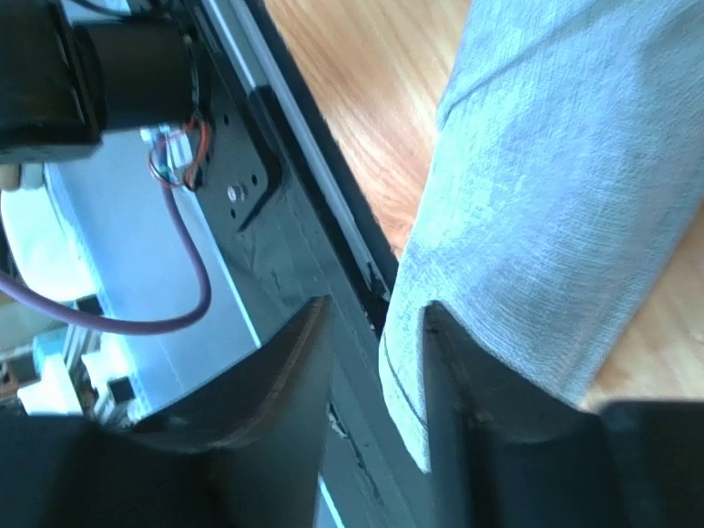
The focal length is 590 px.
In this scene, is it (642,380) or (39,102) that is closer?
(642,380)

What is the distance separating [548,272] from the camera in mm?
169

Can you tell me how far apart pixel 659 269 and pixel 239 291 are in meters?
0.28

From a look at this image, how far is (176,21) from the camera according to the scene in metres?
0.34

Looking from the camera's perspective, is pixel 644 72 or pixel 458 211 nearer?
pixel 644 72

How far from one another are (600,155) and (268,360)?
10.1cm

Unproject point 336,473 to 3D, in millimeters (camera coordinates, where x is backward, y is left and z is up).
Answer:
(-350, 9, -123)

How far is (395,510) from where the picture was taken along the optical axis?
1.032 feet

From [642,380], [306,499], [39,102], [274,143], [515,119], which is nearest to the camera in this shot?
[306,499]

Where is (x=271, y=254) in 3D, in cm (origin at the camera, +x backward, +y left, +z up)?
(-34.6, 4.6, 0.6)

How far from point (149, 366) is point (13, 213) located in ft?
2.74

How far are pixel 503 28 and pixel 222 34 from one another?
0.21m

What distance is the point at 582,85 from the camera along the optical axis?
14.5 centimetres

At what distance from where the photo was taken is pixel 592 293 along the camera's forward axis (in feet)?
0.55

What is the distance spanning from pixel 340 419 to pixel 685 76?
25.5 cm

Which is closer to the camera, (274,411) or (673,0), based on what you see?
(274,411)

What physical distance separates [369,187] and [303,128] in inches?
2.45

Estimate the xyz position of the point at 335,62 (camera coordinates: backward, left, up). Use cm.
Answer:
(-26.0, 0.7, 9.0)

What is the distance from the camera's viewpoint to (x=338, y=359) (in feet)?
1.06

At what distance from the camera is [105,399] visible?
71.8 cm

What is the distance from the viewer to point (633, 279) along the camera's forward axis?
6.47 inches

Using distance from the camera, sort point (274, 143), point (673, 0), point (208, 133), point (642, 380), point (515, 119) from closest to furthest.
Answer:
1. point (673, 0)
2. point (515, 119)
3. point (642, 380)
4. point (274, 143)
5. point (208, 133)

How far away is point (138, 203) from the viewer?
519mm
